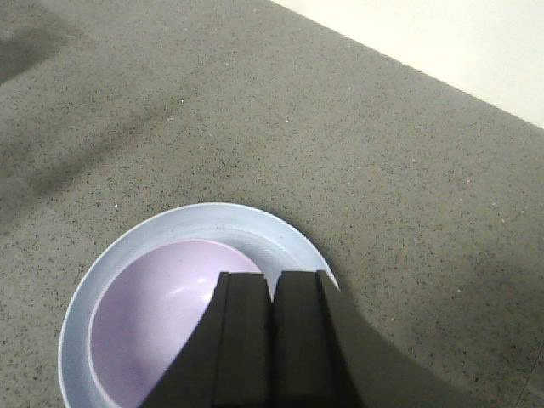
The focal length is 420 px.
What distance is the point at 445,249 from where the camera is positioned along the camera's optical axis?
41.4 cm

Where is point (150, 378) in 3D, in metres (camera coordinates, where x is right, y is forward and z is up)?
(-0.092, 0.322, -0.143)

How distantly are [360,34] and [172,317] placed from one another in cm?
45.3

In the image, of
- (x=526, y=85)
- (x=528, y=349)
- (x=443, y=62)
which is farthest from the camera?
(x=443, y=62)

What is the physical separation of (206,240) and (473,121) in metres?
0.367

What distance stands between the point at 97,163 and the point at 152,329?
21.0 cm

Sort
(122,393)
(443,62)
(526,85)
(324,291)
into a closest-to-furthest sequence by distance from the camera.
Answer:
1. (324,291)
2. (122,393)
3. (526,85)
4. (443,62)

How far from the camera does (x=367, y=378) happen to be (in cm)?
7.0

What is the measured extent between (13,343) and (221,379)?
361 mm

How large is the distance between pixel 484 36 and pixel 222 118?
315 millimetres

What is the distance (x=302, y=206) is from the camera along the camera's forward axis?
43.8cm

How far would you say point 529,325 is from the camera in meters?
0.373

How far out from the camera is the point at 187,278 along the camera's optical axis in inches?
14.12

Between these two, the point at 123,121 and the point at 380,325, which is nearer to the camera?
the point at 380,325

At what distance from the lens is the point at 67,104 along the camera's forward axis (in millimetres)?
518

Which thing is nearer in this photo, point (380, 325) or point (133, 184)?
point (380, 325)

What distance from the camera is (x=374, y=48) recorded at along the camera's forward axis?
0.593 meters

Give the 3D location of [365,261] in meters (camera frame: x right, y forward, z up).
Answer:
(0.089, 0.404, -0.068)

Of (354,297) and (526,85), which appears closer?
(354,297)

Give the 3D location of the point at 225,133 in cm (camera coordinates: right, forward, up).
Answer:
(-5.4, 49.6, 6.7)

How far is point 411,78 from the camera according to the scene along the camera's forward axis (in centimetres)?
55.9

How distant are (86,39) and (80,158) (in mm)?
219

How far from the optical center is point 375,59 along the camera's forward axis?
1.903ft
